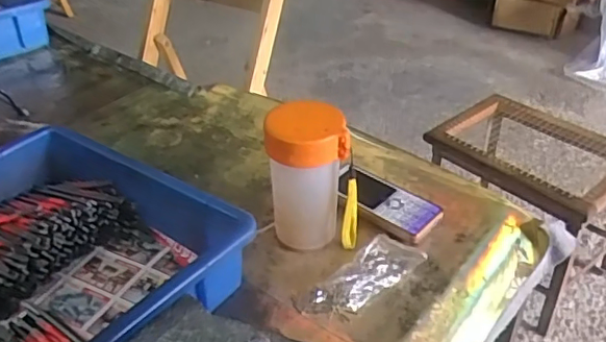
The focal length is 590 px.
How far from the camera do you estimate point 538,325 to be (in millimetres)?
1160

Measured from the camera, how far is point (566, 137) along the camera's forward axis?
1170 millimetres

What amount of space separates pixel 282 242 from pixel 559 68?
1785 mm

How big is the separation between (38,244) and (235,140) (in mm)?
273

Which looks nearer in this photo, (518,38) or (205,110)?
(205,110)

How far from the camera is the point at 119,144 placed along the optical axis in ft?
2.281

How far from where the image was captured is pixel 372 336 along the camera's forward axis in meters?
0.481

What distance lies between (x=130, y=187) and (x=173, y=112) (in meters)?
0.235

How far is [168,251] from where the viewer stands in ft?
1.823

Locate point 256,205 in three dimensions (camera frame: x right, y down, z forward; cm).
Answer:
(-4.9, 3.7, 62.0)

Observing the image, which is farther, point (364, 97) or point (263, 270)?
point (364, 97)

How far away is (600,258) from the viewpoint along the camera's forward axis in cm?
124.1

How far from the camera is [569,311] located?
1180 millimetres

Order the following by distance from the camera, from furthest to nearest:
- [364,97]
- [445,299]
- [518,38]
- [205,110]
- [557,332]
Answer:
[518,38] > [364,97] > [557,332] > [205,110] > [445,299]

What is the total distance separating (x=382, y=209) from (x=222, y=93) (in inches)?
12.74

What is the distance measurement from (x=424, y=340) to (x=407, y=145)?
1212mm

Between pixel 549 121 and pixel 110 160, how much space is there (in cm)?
92.7

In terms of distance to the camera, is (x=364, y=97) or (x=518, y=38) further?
(x=518, y=38)

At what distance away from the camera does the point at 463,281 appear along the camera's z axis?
531mm

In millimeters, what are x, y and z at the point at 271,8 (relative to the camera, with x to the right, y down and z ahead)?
(-64, -328, 1187)

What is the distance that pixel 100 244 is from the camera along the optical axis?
0.561 m

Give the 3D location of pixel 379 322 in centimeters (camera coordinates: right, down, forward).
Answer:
(6.4, 12.8, 49.3)

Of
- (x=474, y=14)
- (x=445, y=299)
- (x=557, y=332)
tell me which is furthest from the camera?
(x=474, y=14)
